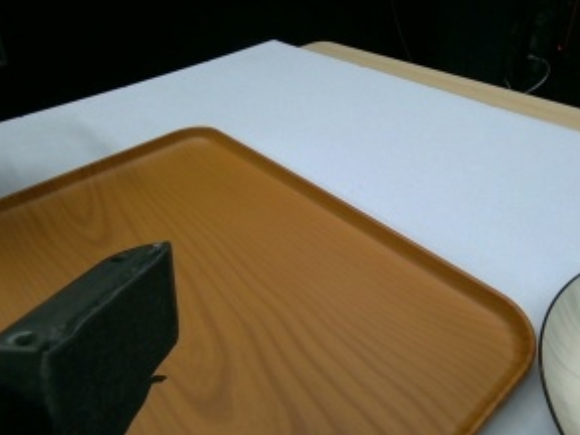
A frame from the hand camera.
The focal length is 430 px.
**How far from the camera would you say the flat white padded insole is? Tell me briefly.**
I can't spot any flat white padded insole.

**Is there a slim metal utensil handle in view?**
no

**So is the point at x=201, y=426 further from the camera than 90 mm, would you say?**
yes

**Locate a saucer with one point.**
x=571, y=344

**From this vantage point, how far off is the point at x=507, y=94? Tell me briefly.**
Estimated at 505 mm.

